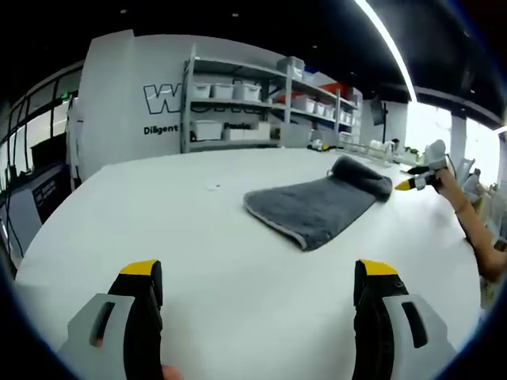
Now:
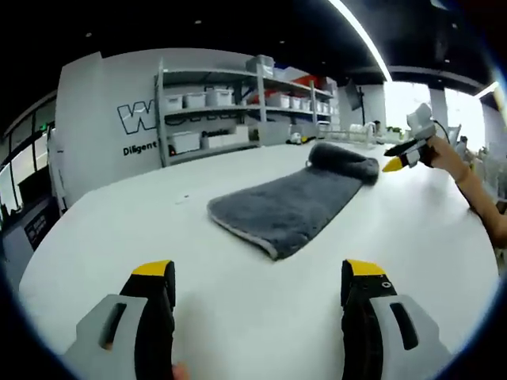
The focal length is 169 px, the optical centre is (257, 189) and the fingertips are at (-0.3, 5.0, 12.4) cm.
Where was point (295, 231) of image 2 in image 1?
[321, 230]
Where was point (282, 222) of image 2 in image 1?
[309, 222]
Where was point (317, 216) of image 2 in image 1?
[337, 220]
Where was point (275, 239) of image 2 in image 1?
[306, 234]
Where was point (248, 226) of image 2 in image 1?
[283, 220]
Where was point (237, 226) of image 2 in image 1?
[272, 219]
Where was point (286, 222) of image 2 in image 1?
[313, 222]
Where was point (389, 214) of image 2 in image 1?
[397, 231]
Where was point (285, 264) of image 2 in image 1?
[310, 256]
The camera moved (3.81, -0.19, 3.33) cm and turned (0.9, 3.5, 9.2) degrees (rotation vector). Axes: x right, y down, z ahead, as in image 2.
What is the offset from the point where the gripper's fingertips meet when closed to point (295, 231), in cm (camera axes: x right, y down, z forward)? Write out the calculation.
Match in image 1: (321, 230)
Lens distortion: too large to triangulate
Estimated depth ≈ 18.2 cm
Right of the camera ≈ 4.4 cm
Down from the camera ≈ 4.7 cm
From the fingertips = (right, down, depth) − fingertips = (4.4, 4.7, 18.2) − (-0.3, 5.0, 12.4) = (4.7, -0.3, 5.8) cm
If I closed now, would that point be between the fingertips? no
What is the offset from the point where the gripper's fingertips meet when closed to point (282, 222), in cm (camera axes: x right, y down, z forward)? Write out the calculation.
Match in image 1: (309, 222)
Lens distortion: too large to triangulate
Estimated depth ≈ 20.8 cm
Right of the camera = (x − centre x) × depth / focal length = (282 − 257) × 20.8 / 169 = 3.1 cm
Down from the camera = (y − centre y) × depth / focal length = (222 − 189) × 20.8 / 169 = 4.1 cm
From the fingertips = (right, down, depth) − fingertips = (3.1, 4.1, 20.8) − (-0.3, 5.0, 12.4) = (3.4, -0.9, 8.4) cm
If I closed now, would that point be between the fingertips? no
